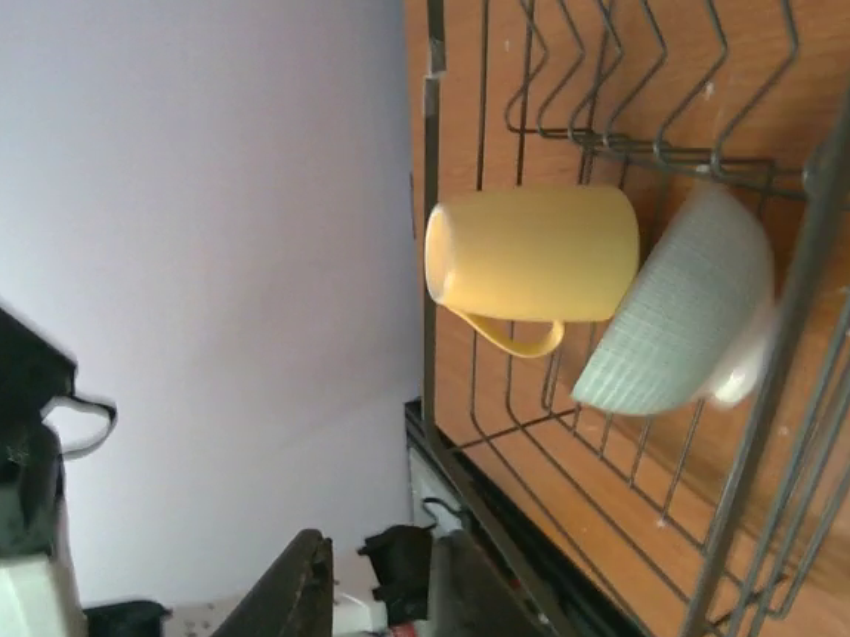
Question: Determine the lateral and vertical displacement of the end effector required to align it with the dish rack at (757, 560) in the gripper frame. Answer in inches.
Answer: 7 in to the right; 6 in down

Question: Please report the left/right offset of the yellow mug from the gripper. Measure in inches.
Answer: 3 in to the right

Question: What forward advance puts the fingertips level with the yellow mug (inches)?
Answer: about 8 in

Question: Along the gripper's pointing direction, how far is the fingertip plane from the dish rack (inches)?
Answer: about 5 in

